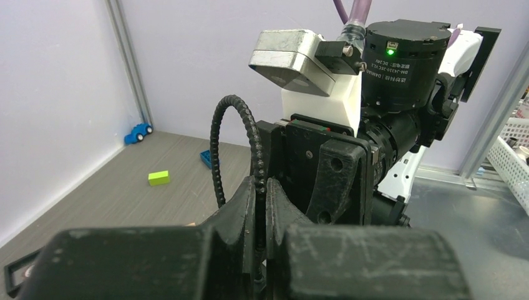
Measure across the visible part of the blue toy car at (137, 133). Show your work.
Actual size ≈ 9.9 cm
Endpoints: (125, 144), (148, 124)
Size in the image = √((148 - 125)² + (144 - 124)²) = 30 px
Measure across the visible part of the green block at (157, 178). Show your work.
Actual size ≈ 5.6 cm
Endpoints: (147, 180), (169, 176)
Size in the image = √((169 - 147)² + (180 - 176)²) = 22 px
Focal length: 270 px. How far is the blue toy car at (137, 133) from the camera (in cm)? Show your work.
Depth = focal length · actual size / size in the image = 270 · 9.9 / 30 = 89.1 cm
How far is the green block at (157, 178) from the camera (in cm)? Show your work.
Depth = focal length · actual size / size in the image = 270 · 5.6 / 22 = 68.7 cm
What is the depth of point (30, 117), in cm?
61.1
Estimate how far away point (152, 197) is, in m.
0.68
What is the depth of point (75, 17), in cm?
67.0
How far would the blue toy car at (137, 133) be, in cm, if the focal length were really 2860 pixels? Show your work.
Depth = focal length · actual size / size in the image = 2860 · 9.9 / 30 = 943.8 cm
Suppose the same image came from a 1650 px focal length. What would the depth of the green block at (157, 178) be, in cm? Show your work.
Depth = focal length · actual size / size in the image = 1650 · 5.6 / 22 = 420.0 cm
